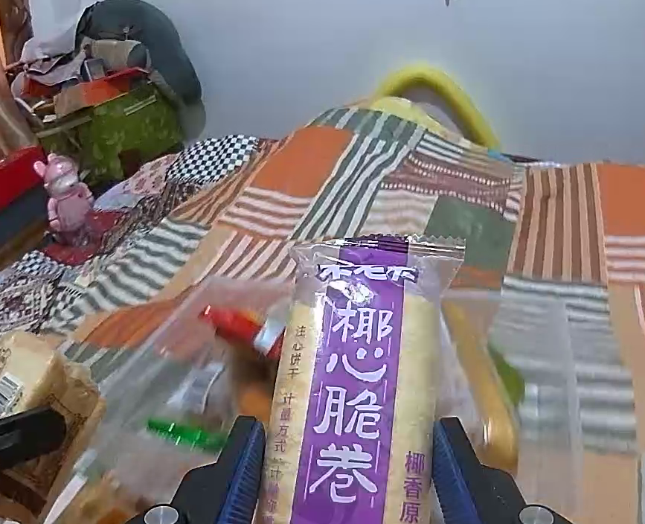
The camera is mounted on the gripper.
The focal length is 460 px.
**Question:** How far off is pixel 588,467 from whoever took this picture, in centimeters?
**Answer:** 21.7 cm.

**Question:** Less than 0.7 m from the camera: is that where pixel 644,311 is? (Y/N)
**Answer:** Y.

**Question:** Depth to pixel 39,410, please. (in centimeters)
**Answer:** 14.7 cm.

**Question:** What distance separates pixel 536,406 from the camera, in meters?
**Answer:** 0.270 m.

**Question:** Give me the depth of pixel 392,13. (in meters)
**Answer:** 1.364 m.

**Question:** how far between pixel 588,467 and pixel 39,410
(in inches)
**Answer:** 11.2 in.

